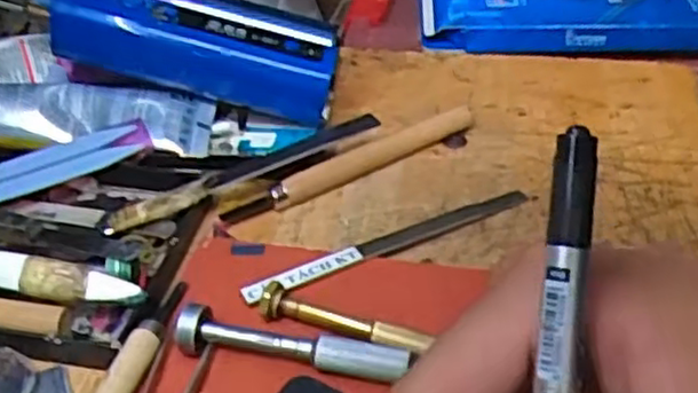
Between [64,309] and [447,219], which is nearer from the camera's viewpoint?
[64,309]

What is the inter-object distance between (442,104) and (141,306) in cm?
18.8

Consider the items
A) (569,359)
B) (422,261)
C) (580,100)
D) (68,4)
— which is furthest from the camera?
(580,100)

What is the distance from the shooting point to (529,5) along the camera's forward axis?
0.472 meters

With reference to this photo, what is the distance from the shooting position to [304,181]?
1.161 ft

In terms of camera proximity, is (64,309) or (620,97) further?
(620,97)

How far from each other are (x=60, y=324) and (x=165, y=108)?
123mm

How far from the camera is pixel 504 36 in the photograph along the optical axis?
0.457 m

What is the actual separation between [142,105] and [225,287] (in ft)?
0.363

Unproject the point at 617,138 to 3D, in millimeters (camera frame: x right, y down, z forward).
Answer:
(125, -27, 379)

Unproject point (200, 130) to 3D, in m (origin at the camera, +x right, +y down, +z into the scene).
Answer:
(-0.069, -0.031, 0.380)

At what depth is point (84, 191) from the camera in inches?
13.97

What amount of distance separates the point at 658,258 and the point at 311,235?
0.163 metres

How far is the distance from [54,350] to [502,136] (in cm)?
21.8

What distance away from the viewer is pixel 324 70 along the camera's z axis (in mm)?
378

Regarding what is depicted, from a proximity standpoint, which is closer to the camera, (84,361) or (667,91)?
(84,361)

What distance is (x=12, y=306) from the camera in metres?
0.294

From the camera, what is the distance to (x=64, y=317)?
0.292m

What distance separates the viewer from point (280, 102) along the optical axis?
386 mm

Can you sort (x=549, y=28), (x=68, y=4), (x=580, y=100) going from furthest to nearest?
(x=549, y=28)
(x=580, y=100)
(x=68, y=4)

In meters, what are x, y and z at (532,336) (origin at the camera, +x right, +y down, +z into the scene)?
(0.044, 0.033, 0.195)

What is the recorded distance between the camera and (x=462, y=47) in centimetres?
45.6

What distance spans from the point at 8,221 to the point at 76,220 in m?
0.026
